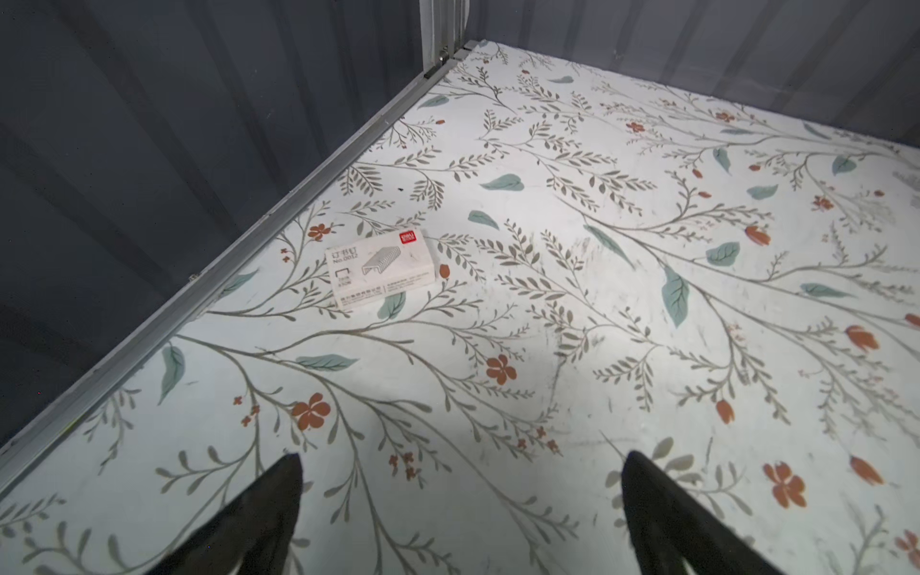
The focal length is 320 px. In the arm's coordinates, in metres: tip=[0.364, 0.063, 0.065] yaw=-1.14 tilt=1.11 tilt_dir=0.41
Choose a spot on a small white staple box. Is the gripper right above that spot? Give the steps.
Small white staple box: at (381, 268)
Where the gripper would land: (453, 495)
Offset right in the picture ≈ -0.038 m
Offset up in the picture ≈ 0.096 m
Picture right, in the arm's axes = (cos(yaw), sin(yaw)) = (cos(-1.14), sin(-1.14)) = (0.418, -0.909)
Picture up, in the arm's axes = (-sin(yaw), cos(yaw)) = (0.909, 0.418)
Move = offset right × picture right + offset up × picture up = -0.038 × (0.418, -0.909) + 0.096 × (0.909, 0.418) = (0.071, 0.075) m
Goal = tip + move = (0.364, 0.063) + (0.071, 0.075) = (0.435, 0.138) m
Length of the move = √(0.071² + 0.075²) = 0.103 m
Lined up (within 0.02 m)? 0.103 ≥ 0.02, so no
